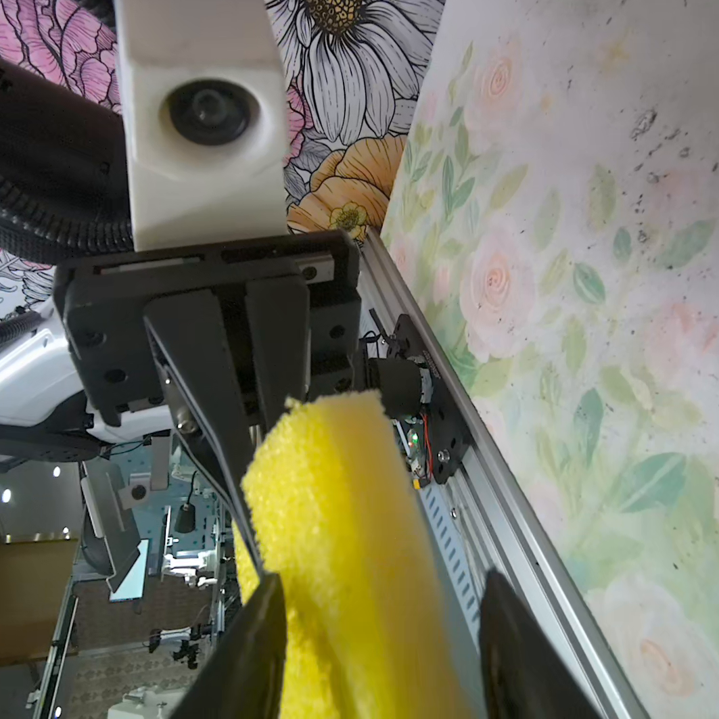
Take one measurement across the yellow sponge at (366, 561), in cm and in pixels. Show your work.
Real size: about 2.8 cm
Edges: (280, 576), (432, 551)
Apparent size = sqrt((432 - 280)^2 + (576 - 551)^2) = 154 px
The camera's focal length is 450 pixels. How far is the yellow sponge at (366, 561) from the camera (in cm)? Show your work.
Depth = focal length * real size / apparent size = 450 * 2.8 / 154 = 8.2 cm
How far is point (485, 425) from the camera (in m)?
0.406
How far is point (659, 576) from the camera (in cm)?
25.0
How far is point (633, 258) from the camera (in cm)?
27.8
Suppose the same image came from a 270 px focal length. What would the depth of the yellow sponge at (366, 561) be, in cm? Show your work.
Depth = focal length * real size / apparent size = 270 * 2.8 / 154 = 4.9 cm
